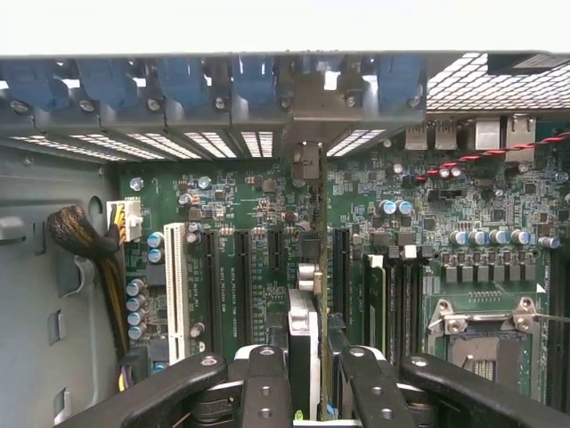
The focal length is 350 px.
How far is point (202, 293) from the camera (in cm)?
22.1
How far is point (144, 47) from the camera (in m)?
0.07
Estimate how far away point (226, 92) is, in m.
0.11
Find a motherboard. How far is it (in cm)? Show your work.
Pixel: (438, 269)
Edges: (126, 266), (550, 273)
Size in pixels = sqrt((550 - 126)^2 + (273 - 266)^2) = 424 px
Physical size ≈ 27.5 cm
Distance = focal length * physical size / size in pixels = 350 * 27.5 / 424 = 22.7 cm
